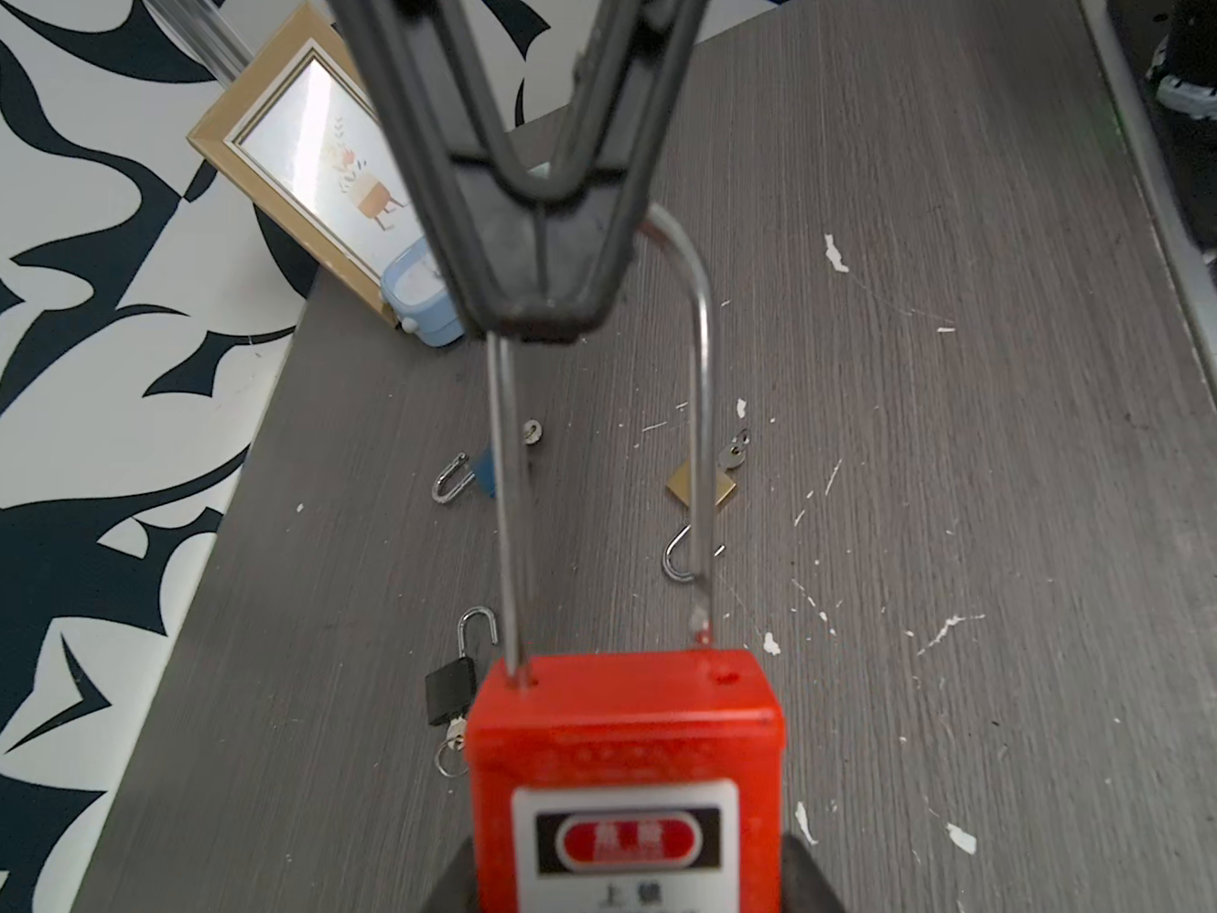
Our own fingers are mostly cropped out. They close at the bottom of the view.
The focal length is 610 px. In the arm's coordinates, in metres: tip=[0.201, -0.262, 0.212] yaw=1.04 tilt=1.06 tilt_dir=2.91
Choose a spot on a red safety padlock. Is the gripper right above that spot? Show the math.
Red safety padlock: pixel (626, 751)
Going straight down, the gripper lands at: (624, 879)
Error right in the picture ≈ 0.015 m
Error up in the picture ≈ 0.012 m
Picture right, in the arm's axes = (cos(yaw), sin(yaw)) = (cos(1.04), sin(1.04)) = (0.506, 0.862)
Picture up, in the arm's axes = (-sin(yaw), cos(yaw)) = (-0.862, 0.506)
Move = error right · picture right + error up · picture up = 0.015 · (0.506, 0.862) + 0.012 · (-0.862, 0.506) = (-0.003, 0.019) m
Target = tip + move = (0.201, -0.262) + (-0.003, 0.019) = (0.198, -0.243) m
Distance to move = √((-0.003)² + 0.019²) = 0.019 m
Lined up (within 0.02 m)? 0.019 < 0.02, so yes
